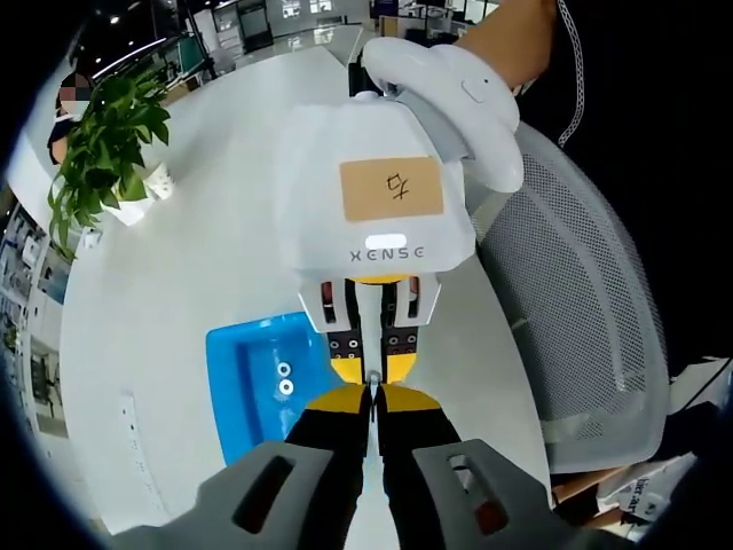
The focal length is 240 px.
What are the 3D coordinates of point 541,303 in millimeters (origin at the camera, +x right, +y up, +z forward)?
(209, -33, 244)

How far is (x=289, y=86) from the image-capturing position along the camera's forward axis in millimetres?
571

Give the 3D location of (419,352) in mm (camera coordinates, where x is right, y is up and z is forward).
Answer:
(52, -81, 246)

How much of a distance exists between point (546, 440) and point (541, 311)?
180 millimetres

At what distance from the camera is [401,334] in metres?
0.153

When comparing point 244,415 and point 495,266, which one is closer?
point 244,415

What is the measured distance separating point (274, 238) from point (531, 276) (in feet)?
1.126

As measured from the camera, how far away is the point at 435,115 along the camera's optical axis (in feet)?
0.171

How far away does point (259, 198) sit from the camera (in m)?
0.346

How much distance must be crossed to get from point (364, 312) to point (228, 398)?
18.0 cm

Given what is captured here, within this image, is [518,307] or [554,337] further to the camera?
[518,307]

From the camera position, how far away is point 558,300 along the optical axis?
0.221 metres

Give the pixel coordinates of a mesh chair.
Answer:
[585, 321]

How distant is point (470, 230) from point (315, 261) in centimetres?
4.3

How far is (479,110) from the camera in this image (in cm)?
4.6

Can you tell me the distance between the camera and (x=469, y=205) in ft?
1.065

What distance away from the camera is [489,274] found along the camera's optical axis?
0.321m

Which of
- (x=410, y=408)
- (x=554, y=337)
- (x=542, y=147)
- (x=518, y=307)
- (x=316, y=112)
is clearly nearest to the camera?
(x=316, y=112)
